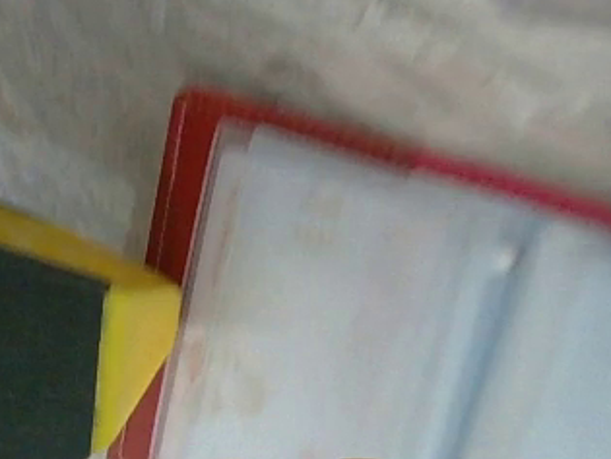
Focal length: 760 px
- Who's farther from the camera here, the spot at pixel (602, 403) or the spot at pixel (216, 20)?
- The spot at pixel (216, 20) is the more distant one.
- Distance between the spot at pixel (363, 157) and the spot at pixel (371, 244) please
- Roughly 2.0 cm.
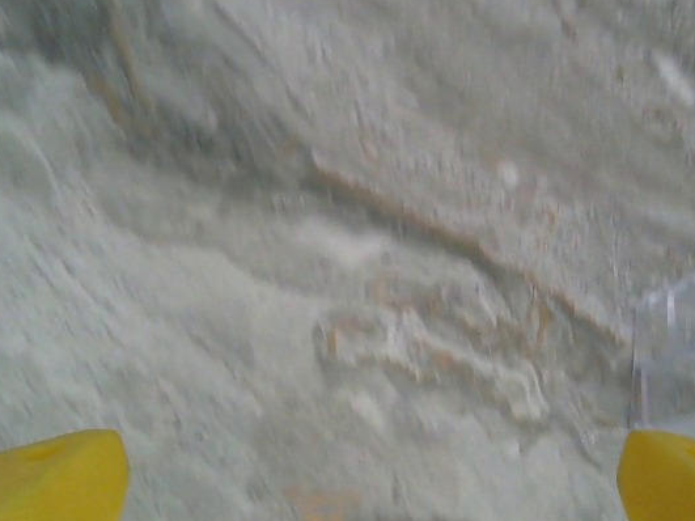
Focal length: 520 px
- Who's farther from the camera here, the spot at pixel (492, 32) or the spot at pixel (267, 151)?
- The spot at pixel (492, 32) is the more distant one.
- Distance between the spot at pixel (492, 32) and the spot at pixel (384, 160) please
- Roughly 8.3 cm.
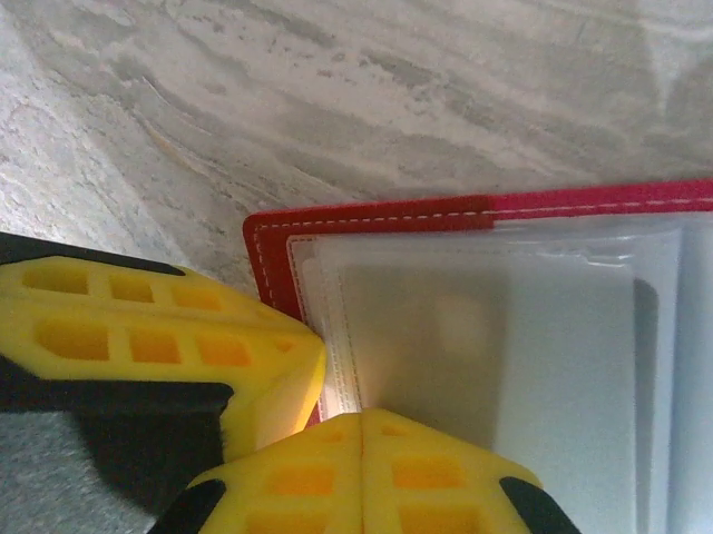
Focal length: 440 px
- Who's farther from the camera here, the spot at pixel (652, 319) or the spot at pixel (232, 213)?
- The spot at pixel (232, 213) is the more distant one.
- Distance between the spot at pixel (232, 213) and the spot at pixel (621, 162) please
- Roughly 8.3 cm.
